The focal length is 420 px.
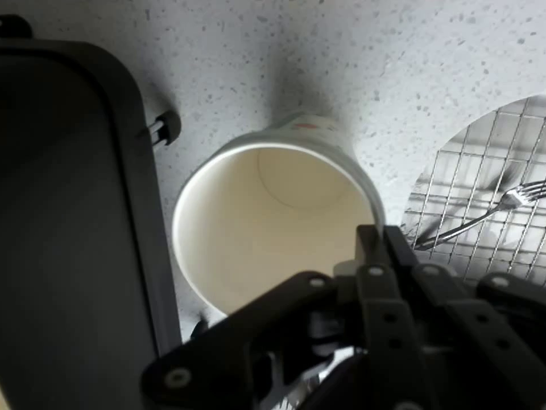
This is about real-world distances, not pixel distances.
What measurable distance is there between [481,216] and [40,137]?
1.654 feet

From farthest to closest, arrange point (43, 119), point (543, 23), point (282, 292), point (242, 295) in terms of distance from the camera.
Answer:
point (543, 23), point (242, 295), point (43, 119), point (282, 292)

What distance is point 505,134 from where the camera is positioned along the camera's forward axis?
471mm

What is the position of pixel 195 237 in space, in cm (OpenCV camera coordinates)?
(-3.2, 1.4, 17.7)

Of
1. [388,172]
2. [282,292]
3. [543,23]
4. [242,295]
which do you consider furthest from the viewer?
[388,172]

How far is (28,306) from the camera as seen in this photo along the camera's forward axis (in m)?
0.155

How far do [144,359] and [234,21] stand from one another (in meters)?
0.211

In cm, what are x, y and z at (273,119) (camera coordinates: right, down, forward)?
(0.0, -5.7, 27.9)

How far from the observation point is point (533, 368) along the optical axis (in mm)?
74

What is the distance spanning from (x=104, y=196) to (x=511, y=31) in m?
0.235

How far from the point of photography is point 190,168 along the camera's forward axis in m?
0.309

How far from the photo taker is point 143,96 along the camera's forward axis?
0.287 meters

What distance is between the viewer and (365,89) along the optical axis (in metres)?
0.259

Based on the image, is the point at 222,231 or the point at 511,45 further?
the point at 511,45

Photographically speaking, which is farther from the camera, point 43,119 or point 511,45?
point 511,45

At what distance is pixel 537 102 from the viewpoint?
44.8 centimetres

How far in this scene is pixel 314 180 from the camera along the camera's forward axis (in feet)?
0.829

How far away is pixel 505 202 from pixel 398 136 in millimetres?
313

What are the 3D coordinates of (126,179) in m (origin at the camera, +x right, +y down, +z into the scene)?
(-0.074, -0.013, 0.218)

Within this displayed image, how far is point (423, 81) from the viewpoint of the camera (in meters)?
0.250

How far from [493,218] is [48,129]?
1.721 ft

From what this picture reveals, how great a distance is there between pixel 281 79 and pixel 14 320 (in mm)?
191

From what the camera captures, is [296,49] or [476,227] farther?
[476,227]
